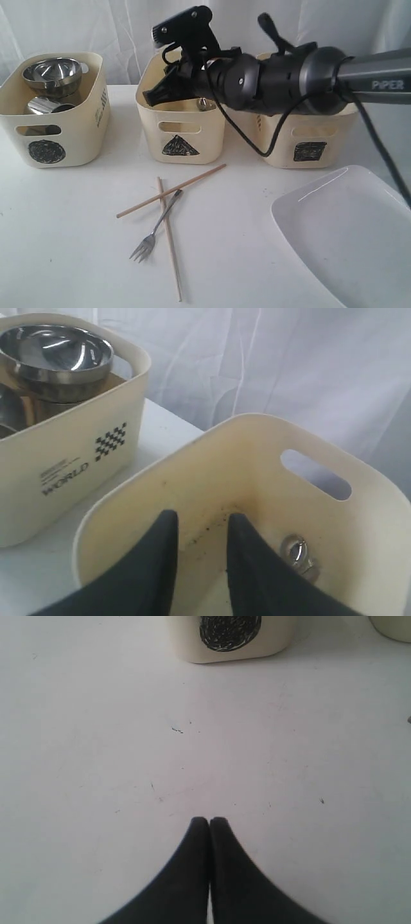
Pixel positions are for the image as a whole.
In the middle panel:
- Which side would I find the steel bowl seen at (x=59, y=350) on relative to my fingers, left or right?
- left
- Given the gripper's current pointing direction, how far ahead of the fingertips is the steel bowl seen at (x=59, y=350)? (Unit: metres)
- 0.292 m
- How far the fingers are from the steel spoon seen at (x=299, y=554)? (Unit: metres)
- 0.282 m
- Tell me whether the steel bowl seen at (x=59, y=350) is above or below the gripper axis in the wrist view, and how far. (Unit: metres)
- up: 0.050 m
